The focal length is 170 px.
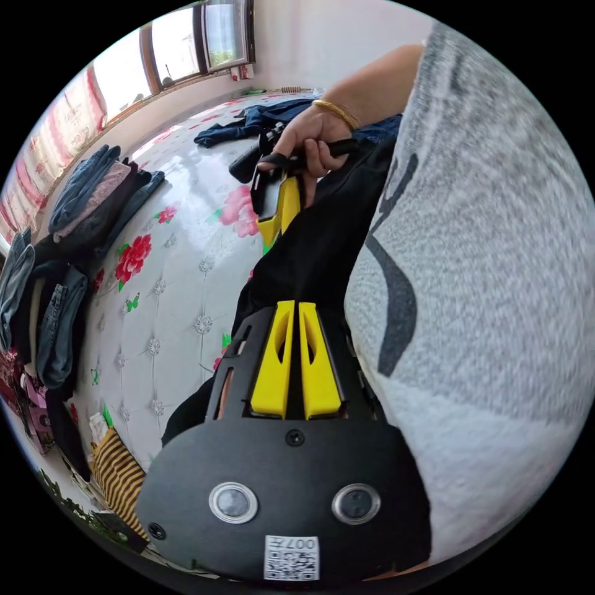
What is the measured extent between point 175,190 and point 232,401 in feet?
2.206

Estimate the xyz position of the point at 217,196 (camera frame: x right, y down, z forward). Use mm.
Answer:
(-225, -290, 392)

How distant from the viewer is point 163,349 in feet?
0.912

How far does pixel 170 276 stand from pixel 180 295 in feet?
0.211

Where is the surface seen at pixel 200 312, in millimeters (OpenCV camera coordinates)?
(-189, 19, 300)

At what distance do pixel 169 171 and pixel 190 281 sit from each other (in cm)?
61.5

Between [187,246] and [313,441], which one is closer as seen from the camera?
[313,441]

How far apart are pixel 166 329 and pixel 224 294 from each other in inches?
5.84

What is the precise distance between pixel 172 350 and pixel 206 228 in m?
0.282

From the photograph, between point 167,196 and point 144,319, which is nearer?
point 144,319

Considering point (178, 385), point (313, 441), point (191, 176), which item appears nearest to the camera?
point (313, 441)

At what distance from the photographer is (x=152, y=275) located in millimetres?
327

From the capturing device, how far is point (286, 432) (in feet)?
0.158

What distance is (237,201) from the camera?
380 mm

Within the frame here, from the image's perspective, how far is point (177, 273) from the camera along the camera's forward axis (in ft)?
1.069

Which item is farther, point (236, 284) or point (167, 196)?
point (167, 196)

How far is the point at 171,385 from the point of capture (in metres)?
0.258

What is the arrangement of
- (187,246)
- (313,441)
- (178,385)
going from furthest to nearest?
(187,246), (178,385), (313,441)

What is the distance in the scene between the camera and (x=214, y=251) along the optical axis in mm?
337

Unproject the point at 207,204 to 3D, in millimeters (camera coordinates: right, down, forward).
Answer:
(-245, -261, 384)

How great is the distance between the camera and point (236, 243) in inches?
13.45

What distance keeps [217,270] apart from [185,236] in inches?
6.07

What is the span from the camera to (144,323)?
293mm
